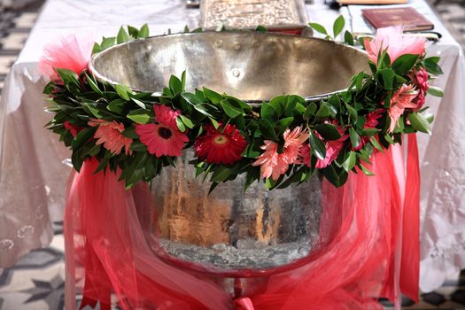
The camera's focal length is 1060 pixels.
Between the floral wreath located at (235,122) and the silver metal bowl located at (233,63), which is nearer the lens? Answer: The floral wreath
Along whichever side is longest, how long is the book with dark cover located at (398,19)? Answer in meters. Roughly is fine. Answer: 0.2 m
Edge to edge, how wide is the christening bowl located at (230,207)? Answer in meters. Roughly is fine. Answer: 0.6 m
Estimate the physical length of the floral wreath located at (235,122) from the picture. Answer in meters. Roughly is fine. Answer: 0.8 m
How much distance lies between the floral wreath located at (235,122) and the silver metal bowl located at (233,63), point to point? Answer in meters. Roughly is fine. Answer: 0.6 m
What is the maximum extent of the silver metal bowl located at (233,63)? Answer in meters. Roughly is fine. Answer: 0.7 m
